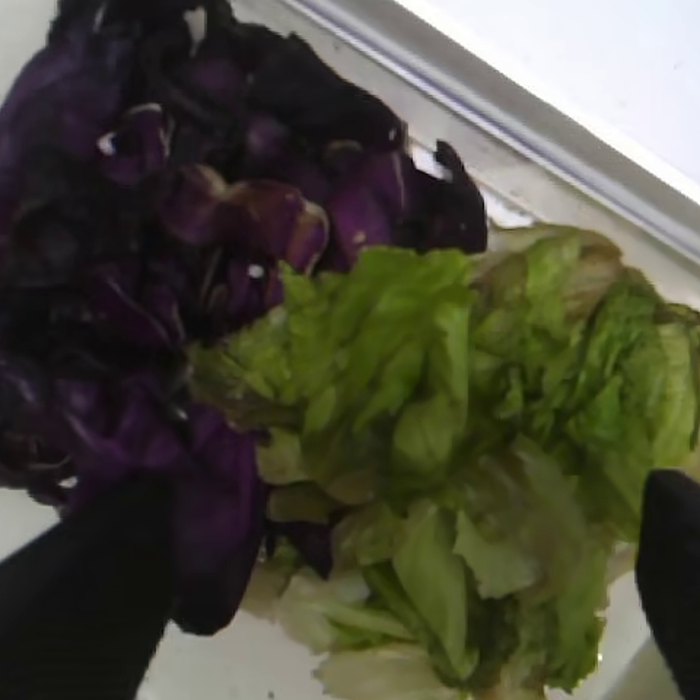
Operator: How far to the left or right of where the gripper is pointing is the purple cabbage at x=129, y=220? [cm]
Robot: Roughly 6.1 centimeters left for the purple cabbage at x=129, y=220.
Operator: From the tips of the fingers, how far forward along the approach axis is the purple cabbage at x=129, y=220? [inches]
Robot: 2.2 inches from the fingertips.
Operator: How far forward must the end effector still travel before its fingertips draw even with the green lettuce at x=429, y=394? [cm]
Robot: It's 2.8 centimeters.
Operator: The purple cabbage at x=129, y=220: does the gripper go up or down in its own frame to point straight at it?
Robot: In the gripper frame, pointing straight at the purple cabbage at x=129, y=220 requires the gripper to move up.
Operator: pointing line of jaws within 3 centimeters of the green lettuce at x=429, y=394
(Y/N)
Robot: Y
